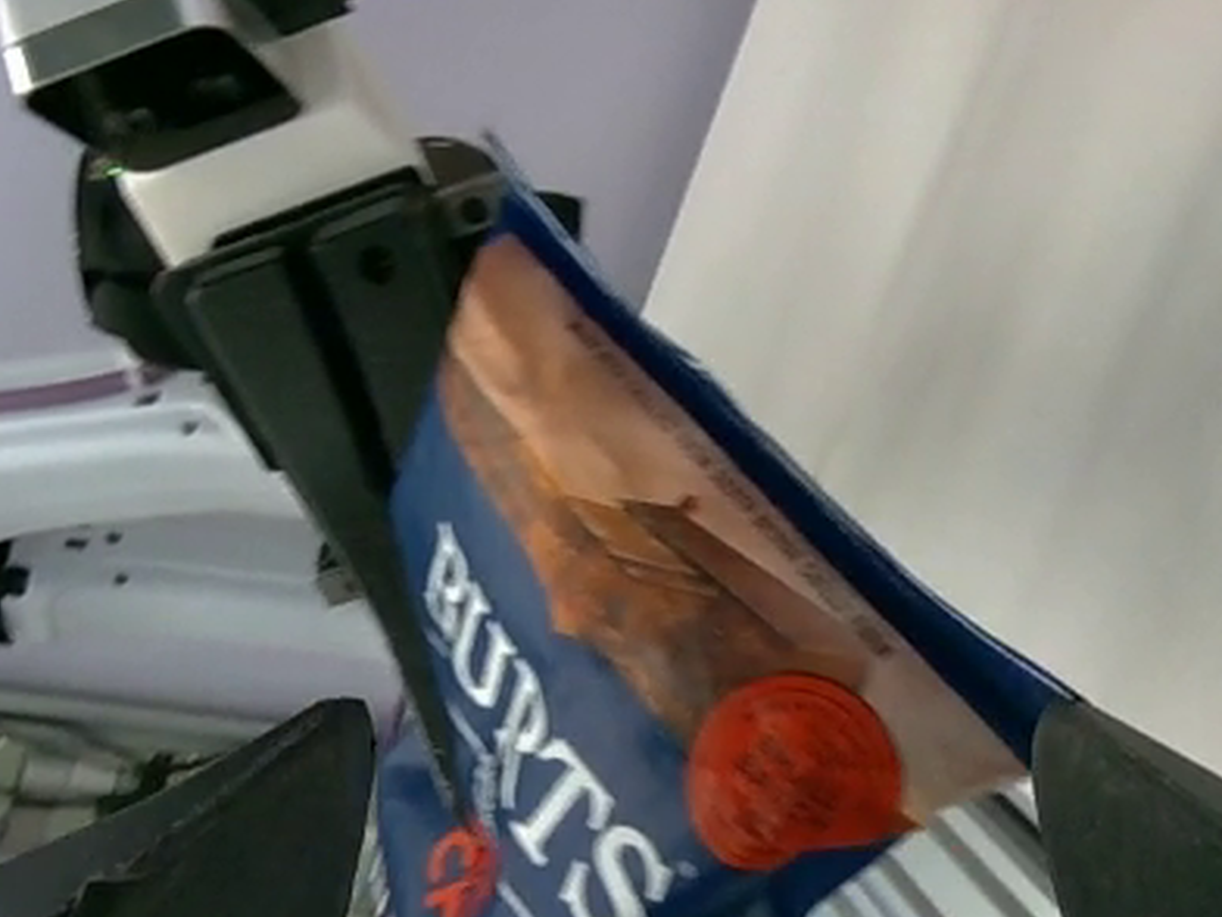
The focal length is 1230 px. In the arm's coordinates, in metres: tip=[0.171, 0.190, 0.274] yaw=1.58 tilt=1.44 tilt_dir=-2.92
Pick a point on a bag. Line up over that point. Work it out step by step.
Bag: pixel (712, 700)
Where the gripper would land: (868, 749)
Error right in the picture ~ -0.016 m
Error up in the picture ~ 0.009 m
Picture right, in the arm's axes = (cos(yaw), sin(yaw)) = (cos(1.58), sin(1.58)) = (-0.009, 1.000)
Picture up, in the arm's axes = (-sin(yaw), cos(yaw)) = (-1.000, -0.009)
Move = error right * picture right + error up * picture up = -0.016 * (-0.009, 1.000) + 0.009 * (-1.000, -0.009) = (-0.009, -0.016) m
Goal = tip + move = (0.171, 0.190) + (-0.009, -0.016) = (0.162, 0.174) m
Distance to move = sqrt((-0.009)**2 + (-0.016)**2) = 0.018 m
Lined up before the move (within 0.02 m)? 0.018 < 0.02, so yes
